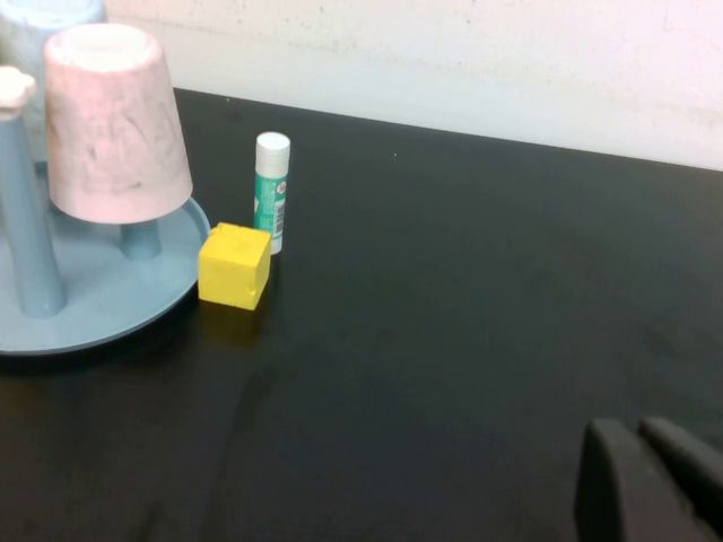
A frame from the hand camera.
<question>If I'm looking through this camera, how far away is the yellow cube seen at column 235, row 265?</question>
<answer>36.6 cm</answer>
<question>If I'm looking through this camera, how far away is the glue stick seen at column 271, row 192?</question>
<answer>39.6 cm</answer>
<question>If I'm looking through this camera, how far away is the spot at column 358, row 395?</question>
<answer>34.9 cm</answer>
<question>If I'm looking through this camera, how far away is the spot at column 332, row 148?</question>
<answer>52.4 cm</answer>
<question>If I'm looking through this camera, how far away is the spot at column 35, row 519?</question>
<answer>27.7 cm</answer>
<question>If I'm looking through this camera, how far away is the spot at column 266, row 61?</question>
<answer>54.5 cm</answer>
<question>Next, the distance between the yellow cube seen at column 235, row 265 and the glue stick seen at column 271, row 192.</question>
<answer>5.5 cm</answer>
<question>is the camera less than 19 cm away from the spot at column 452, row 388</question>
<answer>No</answer>
